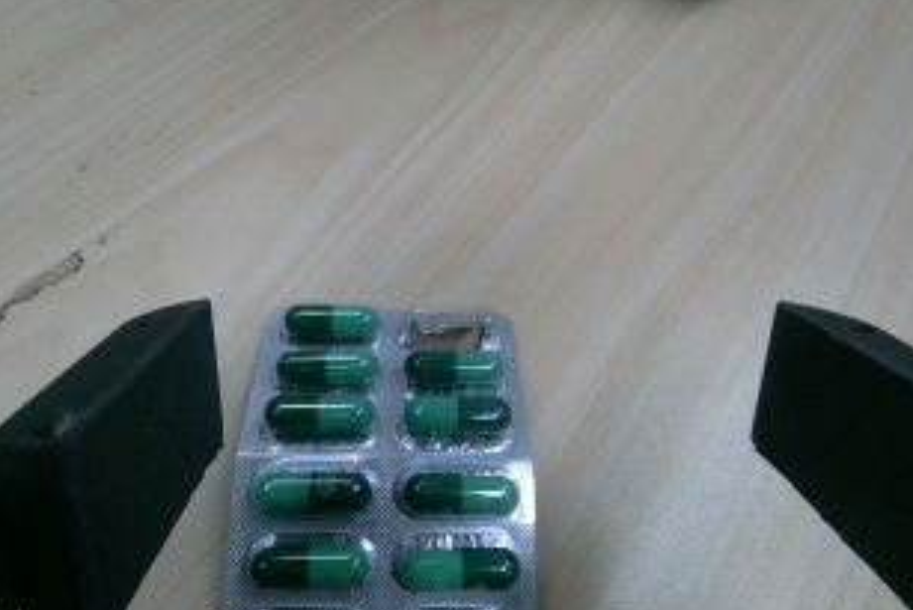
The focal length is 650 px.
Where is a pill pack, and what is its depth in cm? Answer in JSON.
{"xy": [385, 498], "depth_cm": 12.3}
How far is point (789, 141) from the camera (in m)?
0.193
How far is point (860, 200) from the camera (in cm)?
18.3
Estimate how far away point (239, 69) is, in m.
0.192
